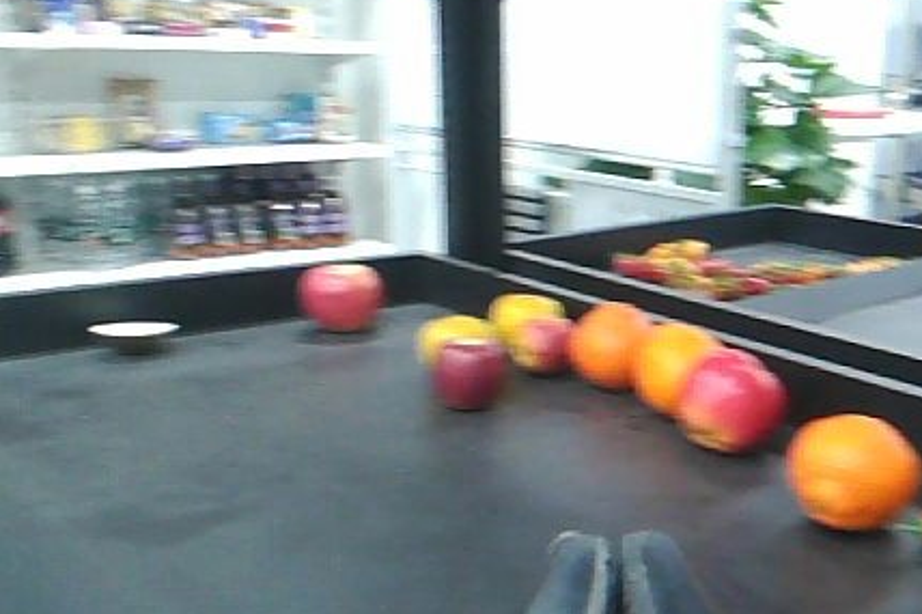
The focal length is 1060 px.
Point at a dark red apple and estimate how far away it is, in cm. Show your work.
Pixel: (731, 408)
Edge pixels: (693, 441), (766, 367)
Size in pixels = √((766 − 693)² + (441 − 367)²) = 104 px
Actual size ≈ 9.5 cm
Depth = focal length × actual size ÷ size in pixels = 1060 × 9.5 ÷ 104 = 96.8 cm
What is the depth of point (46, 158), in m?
2.64
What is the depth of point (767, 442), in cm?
102.3
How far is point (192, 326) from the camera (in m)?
1.31
